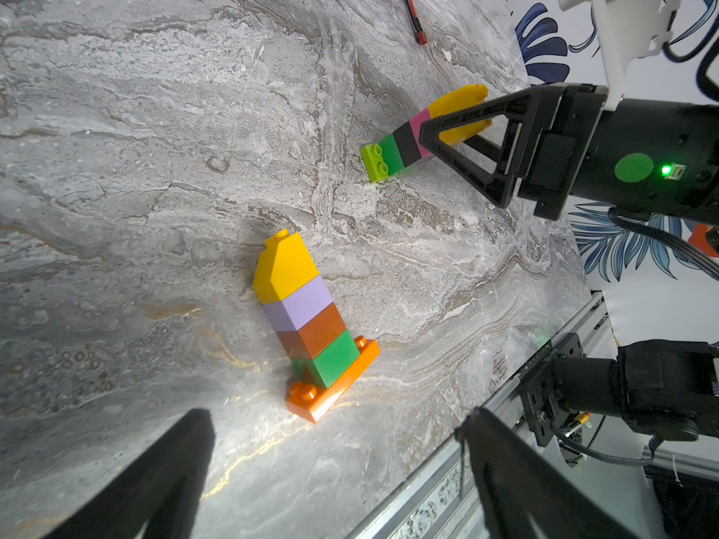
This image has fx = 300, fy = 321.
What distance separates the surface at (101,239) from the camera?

Depth: 14.7 cm.

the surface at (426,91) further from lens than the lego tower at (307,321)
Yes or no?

yes

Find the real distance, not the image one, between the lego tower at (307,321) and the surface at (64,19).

Best guess: 20.5 cm.

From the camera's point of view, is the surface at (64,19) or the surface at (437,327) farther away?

The surface at (437,327) is farther.

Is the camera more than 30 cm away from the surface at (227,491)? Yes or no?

no

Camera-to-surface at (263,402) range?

I'd estimate 18.8 cm.

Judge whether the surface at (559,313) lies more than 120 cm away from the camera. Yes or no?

no

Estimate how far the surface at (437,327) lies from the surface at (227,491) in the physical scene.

I'd say 21.0 cm.

